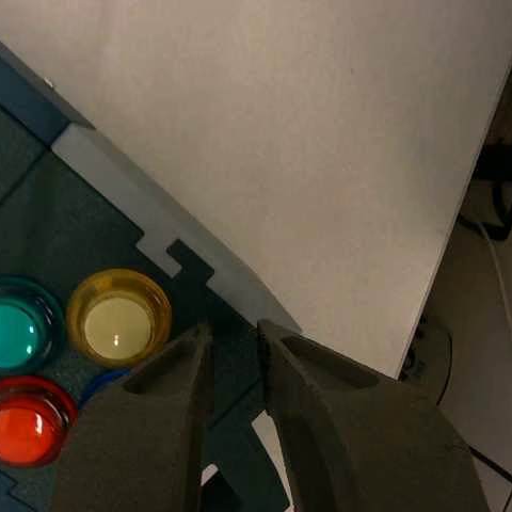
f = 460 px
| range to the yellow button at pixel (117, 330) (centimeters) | 14 |
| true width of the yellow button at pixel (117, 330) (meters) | 0.03 |
